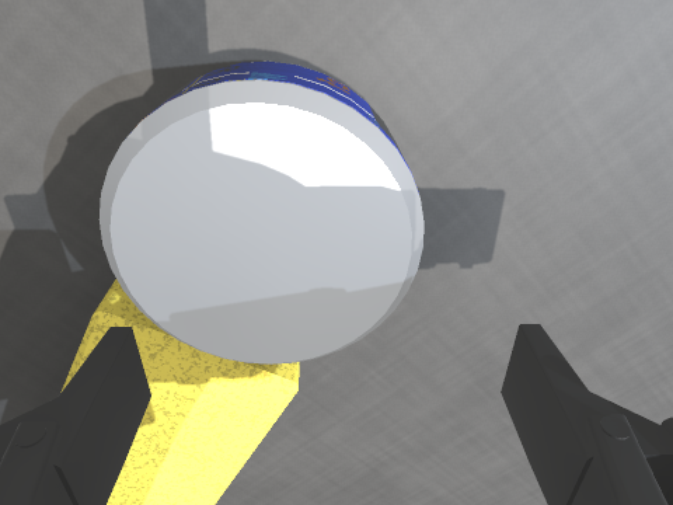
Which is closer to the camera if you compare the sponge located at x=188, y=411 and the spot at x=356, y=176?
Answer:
the spot at x=356, y=176
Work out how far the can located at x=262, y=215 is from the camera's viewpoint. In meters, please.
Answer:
roughly 0.118 meters
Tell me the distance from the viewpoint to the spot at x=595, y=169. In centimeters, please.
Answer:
roughly 15.3 centimeters
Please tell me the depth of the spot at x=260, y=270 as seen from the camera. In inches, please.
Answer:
roughly 4.9 inches
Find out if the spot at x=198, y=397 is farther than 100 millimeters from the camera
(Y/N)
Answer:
Y
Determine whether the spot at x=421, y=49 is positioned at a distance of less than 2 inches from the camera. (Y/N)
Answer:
N
